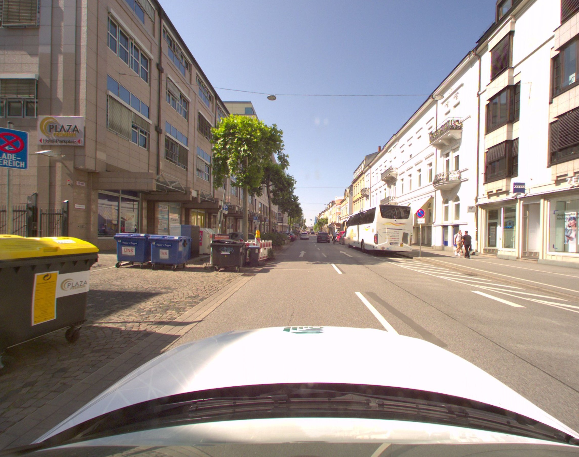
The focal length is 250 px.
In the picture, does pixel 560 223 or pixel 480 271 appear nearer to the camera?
pixel 480 271

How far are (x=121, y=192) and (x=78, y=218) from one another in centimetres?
377

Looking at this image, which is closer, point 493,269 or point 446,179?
point 493,269

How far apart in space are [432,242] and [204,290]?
23078mm

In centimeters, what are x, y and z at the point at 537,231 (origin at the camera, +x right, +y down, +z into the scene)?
(1416, 17, 1346)

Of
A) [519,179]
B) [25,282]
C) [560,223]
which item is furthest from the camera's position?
[519,179]

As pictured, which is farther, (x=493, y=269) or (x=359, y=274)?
(x=493, y=269)

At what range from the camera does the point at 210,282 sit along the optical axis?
762 cm

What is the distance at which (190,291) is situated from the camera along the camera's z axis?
6.51 metres

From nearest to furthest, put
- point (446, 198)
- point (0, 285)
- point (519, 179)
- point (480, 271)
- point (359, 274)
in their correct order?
point (0, 285)
point (359, 274)
point (480, 271)
point (519, 179)
point (446, 198)

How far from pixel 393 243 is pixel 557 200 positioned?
8274 millimetres

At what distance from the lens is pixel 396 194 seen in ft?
109

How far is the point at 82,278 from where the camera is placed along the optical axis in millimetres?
3596

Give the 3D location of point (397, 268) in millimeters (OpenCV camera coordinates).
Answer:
(4645, 1713, 10395)

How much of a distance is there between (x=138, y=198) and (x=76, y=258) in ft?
51.6

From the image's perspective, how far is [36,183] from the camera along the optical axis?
12800mm

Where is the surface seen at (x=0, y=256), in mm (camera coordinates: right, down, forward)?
(-3023, 292, 2720)

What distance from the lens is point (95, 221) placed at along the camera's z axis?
13.6 metres

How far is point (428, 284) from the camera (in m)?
7.00

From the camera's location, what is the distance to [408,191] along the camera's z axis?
29622 mm

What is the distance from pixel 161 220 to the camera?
20087 millimetres

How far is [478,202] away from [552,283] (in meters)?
11.2

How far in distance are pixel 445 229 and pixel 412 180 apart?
8.81m
